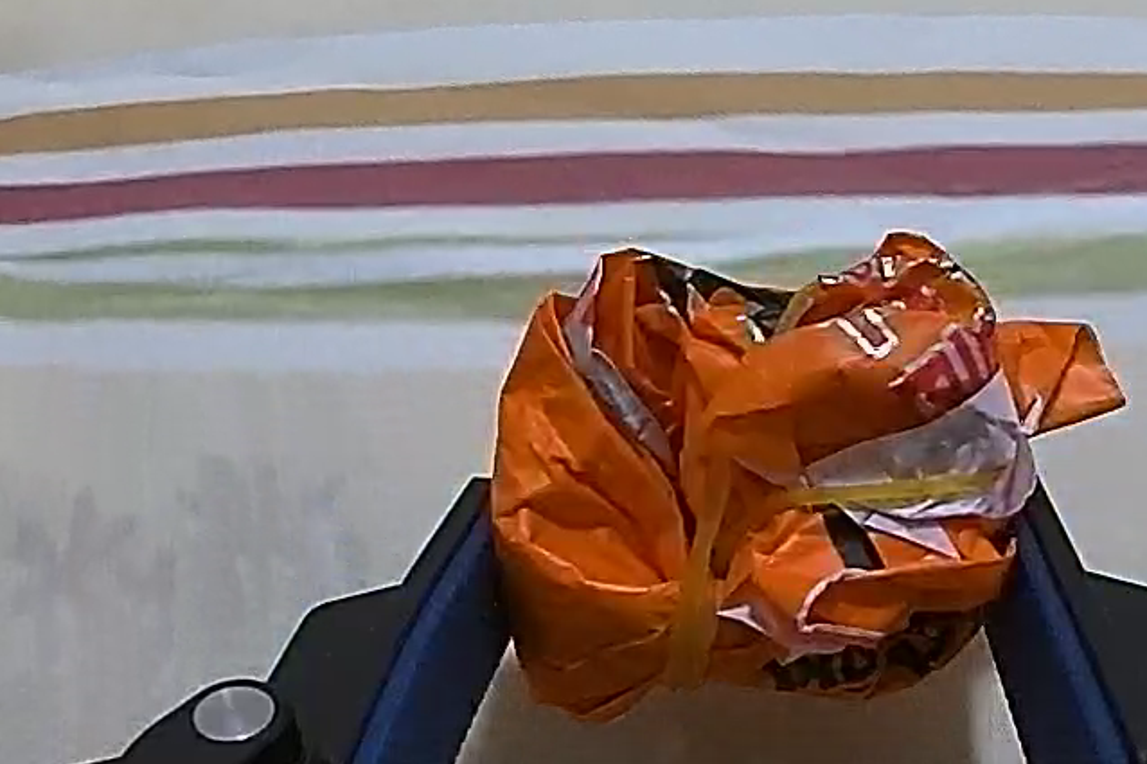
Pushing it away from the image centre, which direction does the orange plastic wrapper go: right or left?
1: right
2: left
1

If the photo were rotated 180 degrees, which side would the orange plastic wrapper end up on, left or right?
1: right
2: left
2

